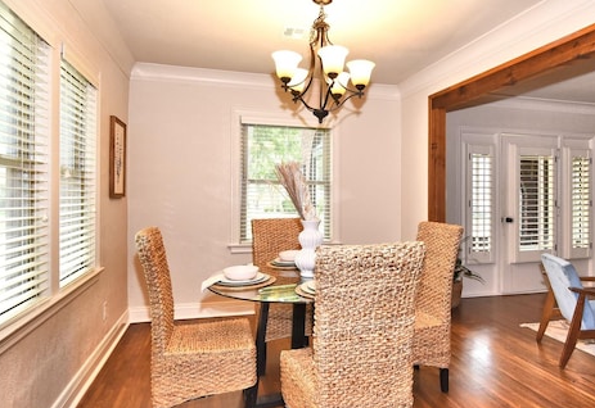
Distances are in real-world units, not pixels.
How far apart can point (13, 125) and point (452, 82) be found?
3328 millimetres

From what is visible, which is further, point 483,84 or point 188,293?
point 188,293

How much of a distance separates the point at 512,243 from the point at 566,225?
0.87m

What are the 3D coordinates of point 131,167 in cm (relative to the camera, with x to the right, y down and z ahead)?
(-164, -36, 425)

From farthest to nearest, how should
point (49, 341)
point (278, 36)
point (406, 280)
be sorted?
1. point (278, 36)
2. point (49, 341)
3. point (406, 280)

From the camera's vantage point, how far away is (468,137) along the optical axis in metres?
5.10

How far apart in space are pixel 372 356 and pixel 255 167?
10.4 ft

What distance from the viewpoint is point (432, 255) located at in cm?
275

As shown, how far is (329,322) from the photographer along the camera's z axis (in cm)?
155

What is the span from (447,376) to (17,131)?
2.73 metres

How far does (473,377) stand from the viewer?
9.19ft

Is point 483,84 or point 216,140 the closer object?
point 483,84

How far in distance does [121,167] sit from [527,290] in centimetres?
503

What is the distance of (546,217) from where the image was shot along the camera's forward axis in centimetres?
527

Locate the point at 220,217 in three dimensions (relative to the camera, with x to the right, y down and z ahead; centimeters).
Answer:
(-80, 14, 443)

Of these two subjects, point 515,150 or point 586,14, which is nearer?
point 586,14

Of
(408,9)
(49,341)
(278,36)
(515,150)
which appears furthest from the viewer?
(515,150)

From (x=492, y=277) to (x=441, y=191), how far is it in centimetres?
181

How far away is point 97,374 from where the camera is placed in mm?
2992

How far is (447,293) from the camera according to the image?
2574mm

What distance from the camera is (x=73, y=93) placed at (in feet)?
8.99

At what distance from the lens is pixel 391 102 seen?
15.8 ft

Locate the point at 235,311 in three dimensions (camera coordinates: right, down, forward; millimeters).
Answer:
(-651, 1153, 4483)
